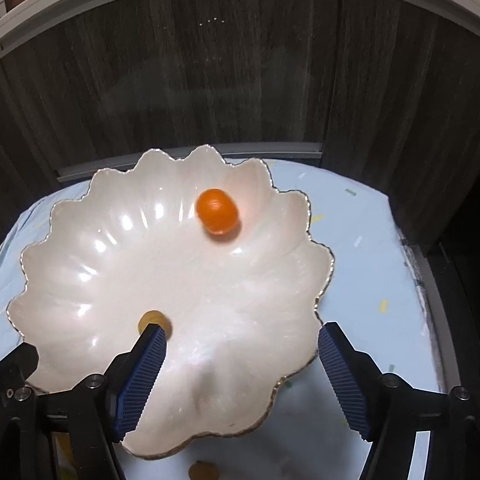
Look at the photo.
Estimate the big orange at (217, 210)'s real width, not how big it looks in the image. Approximately 0.034 m.
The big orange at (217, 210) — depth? Approximately 0.238 m.
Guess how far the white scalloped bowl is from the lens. Approximately 0.272 m.
